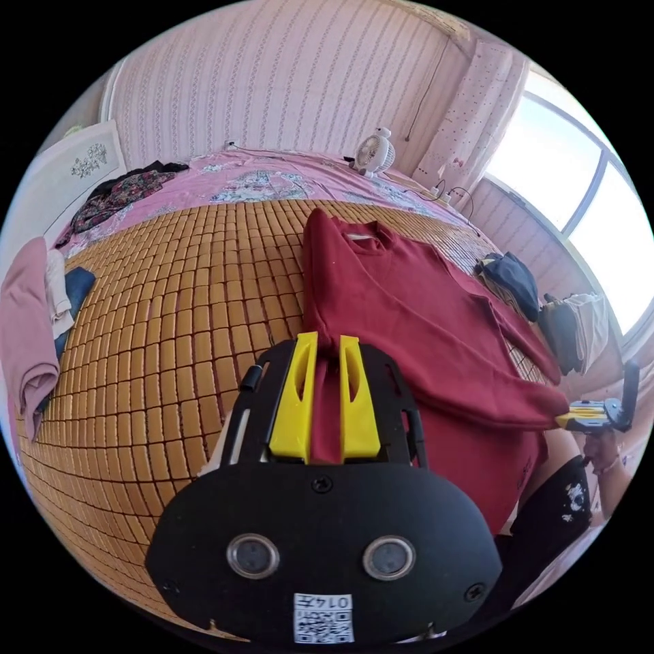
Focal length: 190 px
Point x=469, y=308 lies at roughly 12.5 inches from the camera.
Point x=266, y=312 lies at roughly 8.9 inches from the camera.
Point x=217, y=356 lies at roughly 7.2 inches from the camera.
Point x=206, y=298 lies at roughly 8.4 inches from the camera.
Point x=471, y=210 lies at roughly 43.7 inches from the camera.
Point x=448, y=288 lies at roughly 13.2 inches from the camera.
